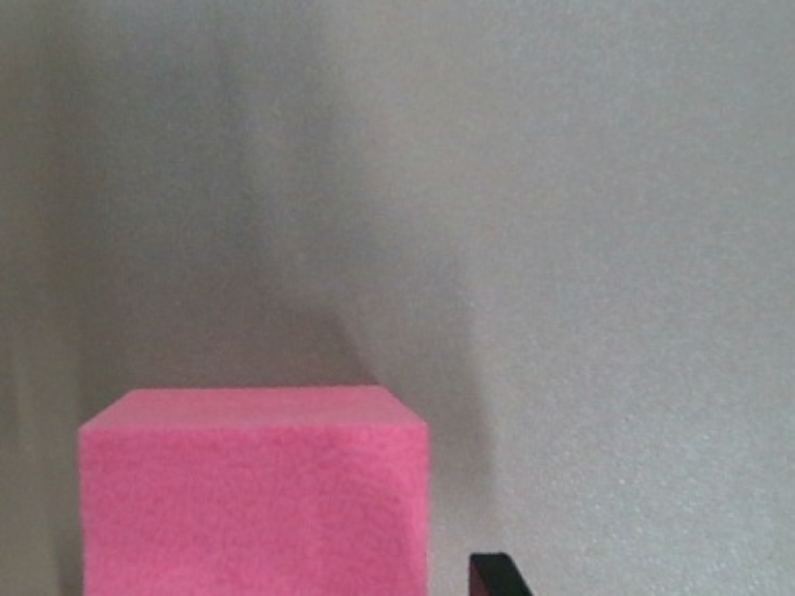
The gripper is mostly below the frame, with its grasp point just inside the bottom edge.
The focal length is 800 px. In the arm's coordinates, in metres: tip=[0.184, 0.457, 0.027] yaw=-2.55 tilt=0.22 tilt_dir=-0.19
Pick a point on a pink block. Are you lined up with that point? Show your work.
Pink block: pixel (253, 520)
Spot straight below the gripper: (235, 567)
Offset right in the picture ≈ 0.010 m
Offset up in the picture ≈ 0.017 m
Picture right, in the arm's axes = (cos(yaw), sin(yaw)) = (cos(-2.55), sin(-2.55)) = (-0.830, -0.558)
Picture up, in the arm's axes = (-sin(yaw), cos(yaw)) = (0.558, -0.830)
Move = offset right × picture right + offset up × picture up = 0.010 × (-0.830, -0.558) + 0.017 × (0.558, -0.830) = (0.001, -0.020) m
Target = tip + move = (0.184, 0.457) + (0.001, -0.020) = (0.185, 0.437) m
Distance to move = √(0.001² + (-0.020)²) = 0.02002 m
Lined up (within 0.02 m)? 0.02002 ≥ 0.02, so no
